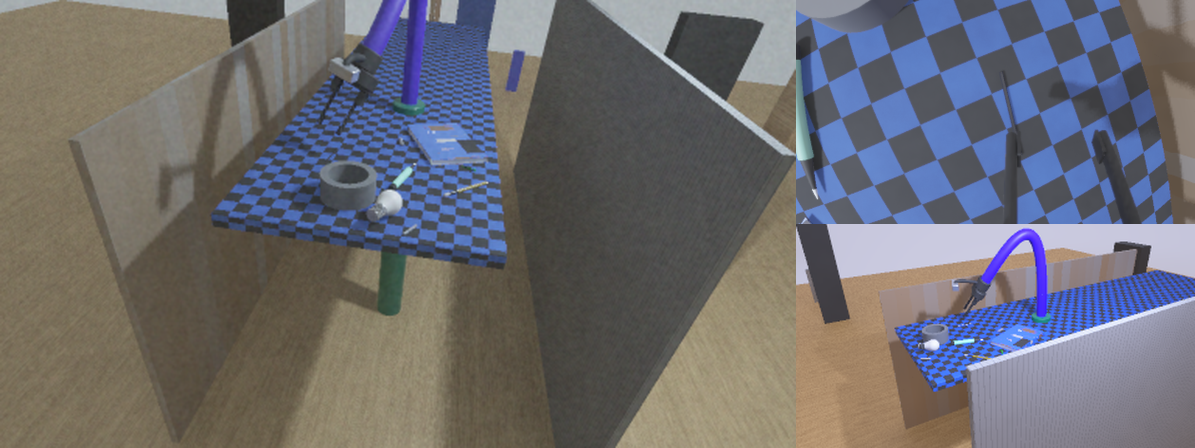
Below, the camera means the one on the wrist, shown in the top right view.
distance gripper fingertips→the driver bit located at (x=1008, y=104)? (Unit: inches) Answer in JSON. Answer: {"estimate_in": 2.3}
